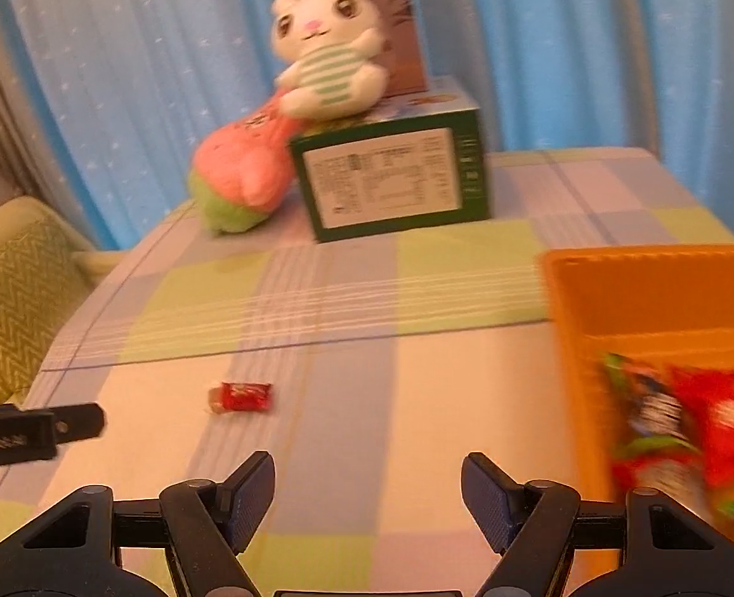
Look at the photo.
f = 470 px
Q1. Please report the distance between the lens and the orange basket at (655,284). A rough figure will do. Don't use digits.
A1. Three hundred ten millimetres.

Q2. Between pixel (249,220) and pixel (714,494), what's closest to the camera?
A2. Pixel (714,494).

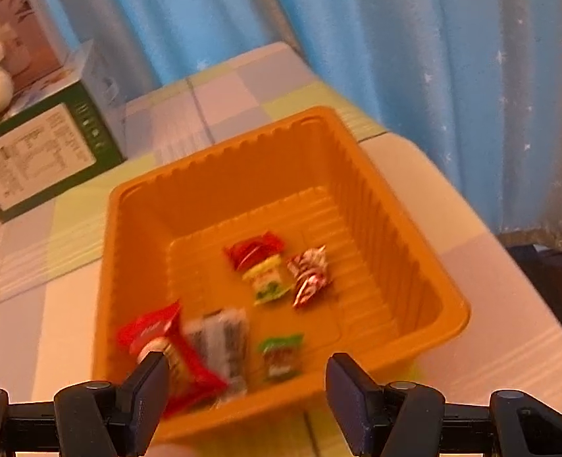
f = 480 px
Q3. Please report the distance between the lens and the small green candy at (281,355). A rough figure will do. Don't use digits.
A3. Three hundred twelve millimetres.

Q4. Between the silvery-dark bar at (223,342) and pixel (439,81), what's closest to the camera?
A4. The silvery-dark bar at (223,342).

